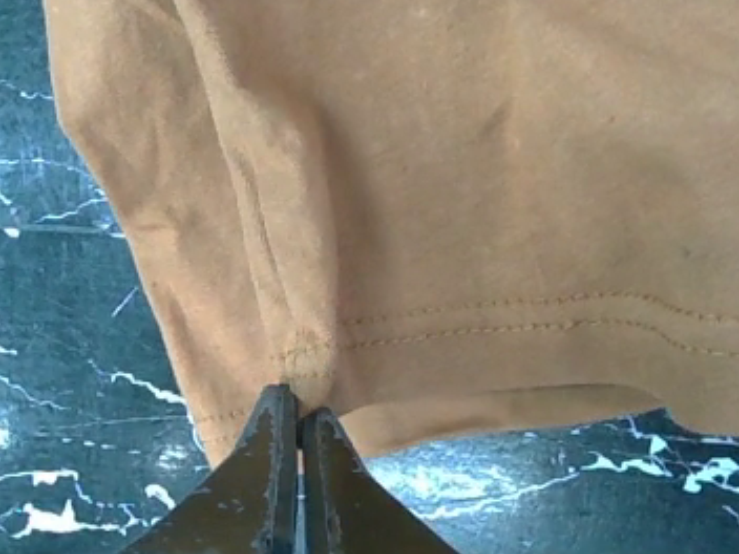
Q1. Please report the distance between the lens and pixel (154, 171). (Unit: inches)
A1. 6.7 in, roughly.

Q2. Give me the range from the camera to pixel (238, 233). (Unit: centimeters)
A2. Close to 16.9 cm.

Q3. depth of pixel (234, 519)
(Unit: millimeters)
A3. Around 90 mm.

